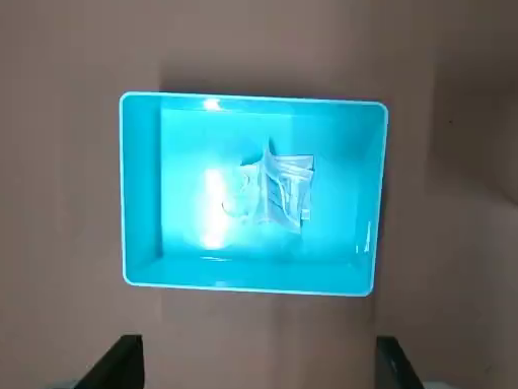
Point to the used mask.
(272,188)
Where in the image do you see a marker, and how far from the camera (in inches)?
Not found
